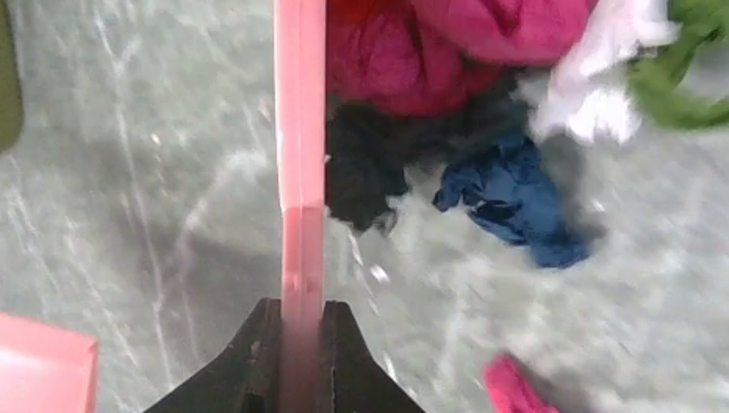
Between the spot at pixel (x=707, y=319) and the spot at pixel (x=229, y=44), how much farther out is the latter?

55 mm

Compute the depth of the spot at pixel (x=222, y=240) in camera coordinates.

329 mm

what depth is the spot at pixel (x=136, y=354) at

434 mm

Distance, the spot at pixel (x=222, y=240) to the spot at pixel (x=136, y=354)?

154 mm

